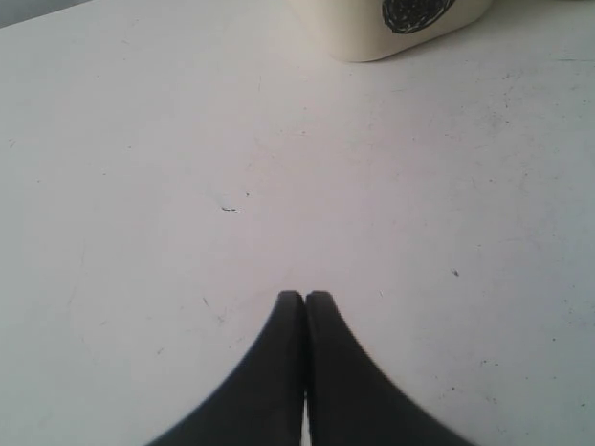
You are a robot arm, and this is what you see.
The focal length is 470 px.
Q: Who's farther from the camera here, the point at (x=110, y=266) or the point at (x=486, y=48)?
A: The farther one is the point at (x=486, y=48).
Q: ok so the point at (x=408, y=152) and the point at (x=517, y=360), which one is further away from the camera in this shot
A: Probably the point at (x=408, y=152).
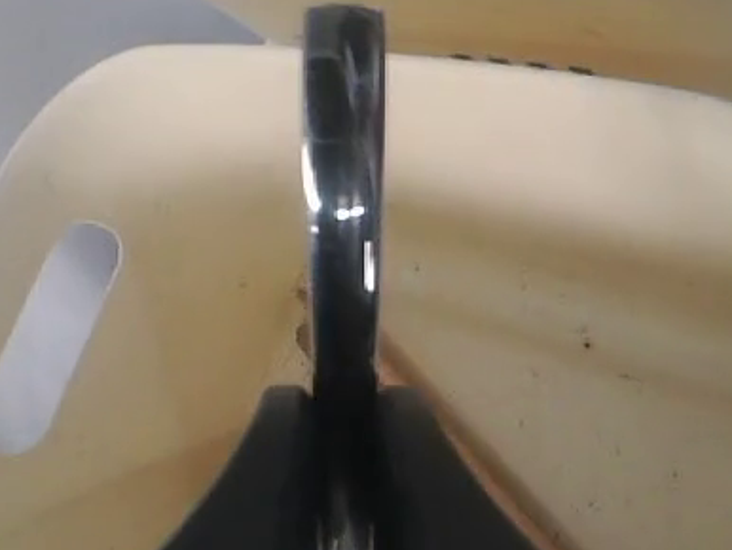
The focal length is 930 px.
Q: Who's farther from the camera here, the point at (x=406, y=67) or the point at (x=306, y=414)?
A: The farther one is the point at (x=406, y=67).
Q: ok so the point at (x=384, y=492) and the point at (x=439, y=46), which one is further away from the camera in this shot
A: Probably the point at (x=439, y=46).
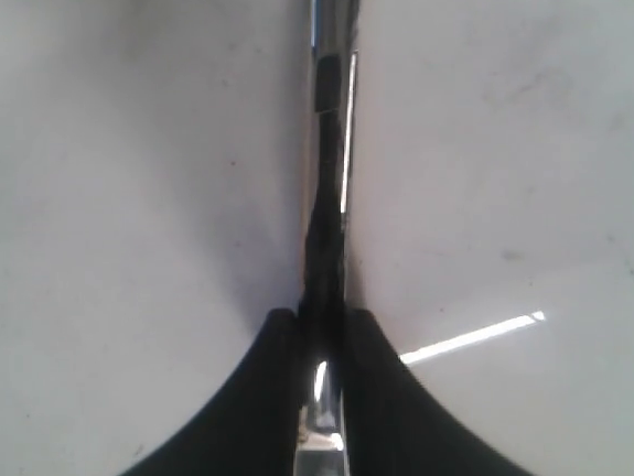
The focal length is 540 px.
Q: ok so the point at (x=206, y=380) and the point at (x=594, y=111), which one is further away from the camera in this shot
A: Probably the point at (x=206, y=380).
